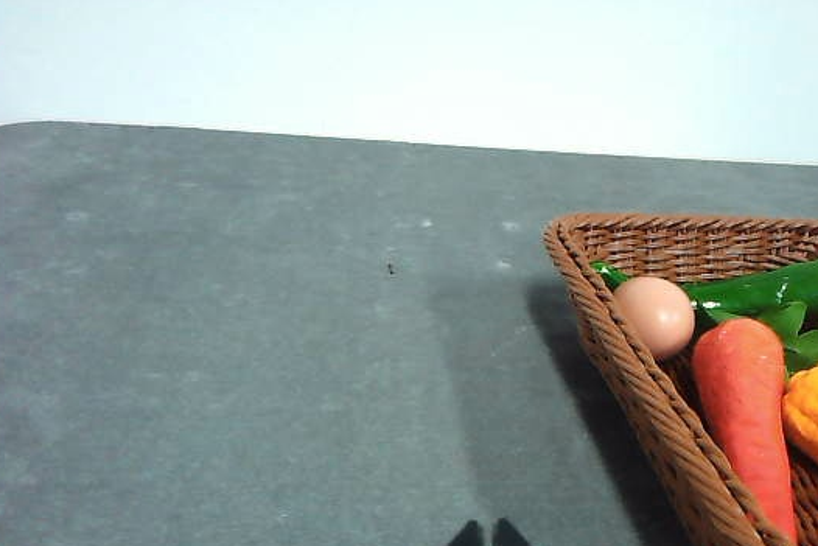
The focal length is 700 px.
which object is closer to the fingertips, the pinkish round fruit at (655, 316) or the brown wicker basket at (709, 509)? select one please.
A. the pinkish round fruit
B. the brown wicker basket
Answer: B
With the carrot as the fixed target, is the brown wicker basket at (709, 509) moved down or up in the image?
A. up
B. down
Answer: A
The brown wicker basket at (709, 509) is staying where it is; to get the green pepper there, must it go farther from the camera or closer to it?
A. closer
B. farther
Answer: A
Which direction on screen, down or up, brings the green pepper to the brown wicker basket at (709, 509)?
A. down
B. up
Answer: A
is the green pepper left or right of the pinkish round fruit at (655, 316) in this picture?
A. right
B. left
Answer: A
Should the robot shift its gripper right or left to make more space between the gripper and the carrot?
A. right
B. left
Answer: B
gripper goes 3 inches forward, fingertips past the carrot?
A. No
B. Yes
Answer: A
